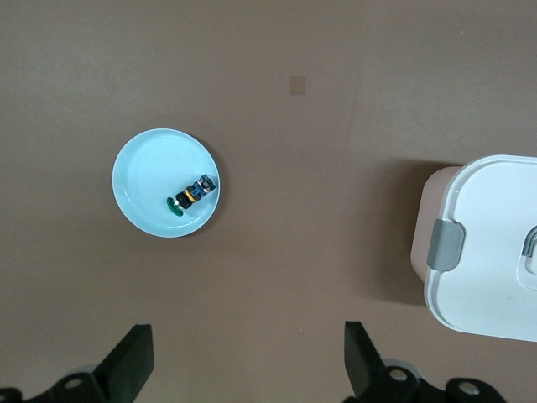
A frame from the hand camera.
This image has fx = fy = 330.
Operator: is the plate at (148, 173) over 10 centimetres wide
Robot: Yes
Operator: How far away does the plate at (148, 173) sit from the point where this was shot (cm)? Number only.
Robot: 56.1
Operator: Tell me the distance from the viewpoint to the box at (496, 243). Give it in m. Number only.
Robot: 0.400
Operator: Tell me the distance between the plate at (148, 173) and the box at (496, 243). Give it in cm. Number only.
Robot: 52.8
